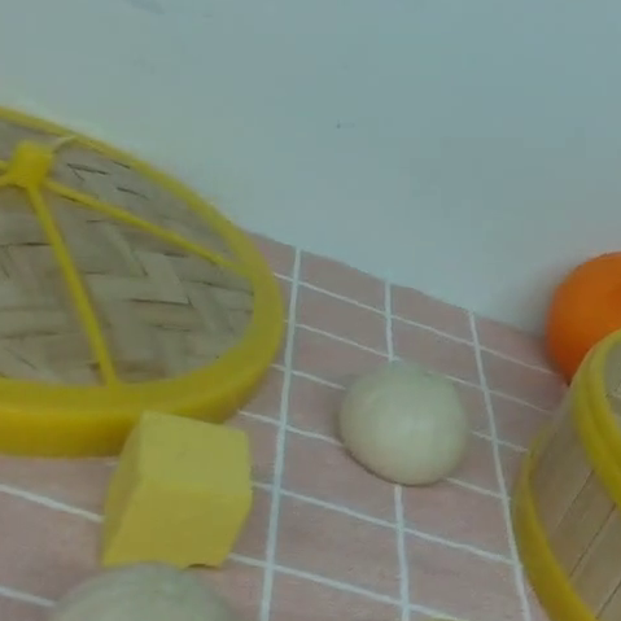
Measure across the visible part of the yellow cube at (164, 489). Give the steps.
Actual size ≈ 4.6 cm
Edge pixels: (108, 489), (252, 491)
Size in the image = √((252 - 108)² + (491 - 489)²) = 144 px
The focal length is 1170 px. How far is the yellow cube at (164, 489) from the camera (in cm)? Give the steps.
Distance from the camera = focal length · actual size / size in the image = 1170 · 4.6 / 144 = 37.4 cm
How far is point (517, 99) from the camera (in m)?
0.57
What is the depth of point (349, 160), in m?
0.58
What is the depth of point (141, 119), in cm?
56.0
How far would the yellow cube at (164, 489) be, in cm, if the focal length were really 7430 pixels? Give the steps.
Distance from the camera = focal length · actual size / size in the image = 7430 · 4.6 / 144 = 237.3 cm
